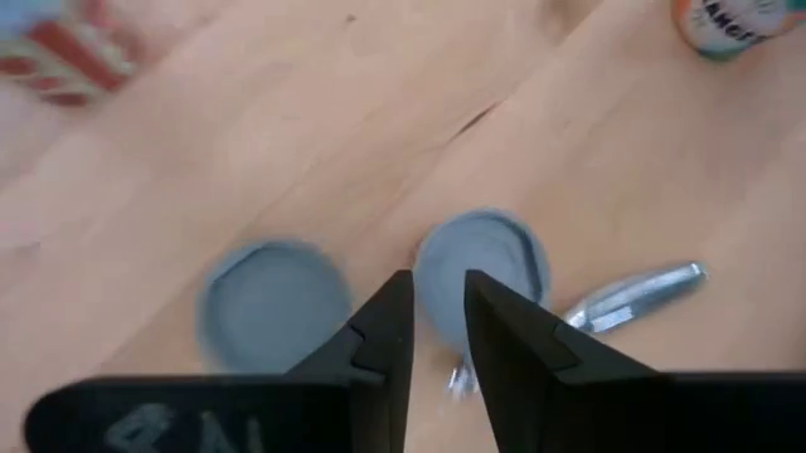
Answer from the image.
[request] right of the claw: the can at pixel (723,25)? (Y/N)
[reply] Y.
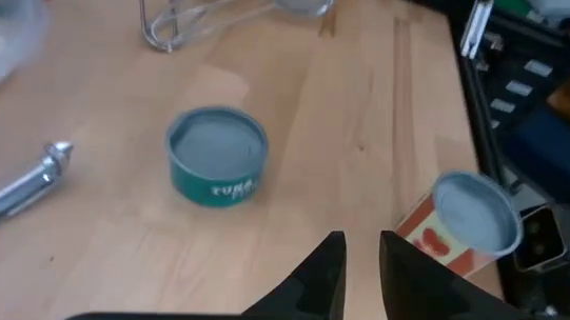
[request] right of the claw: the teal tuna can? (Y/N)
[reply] N.
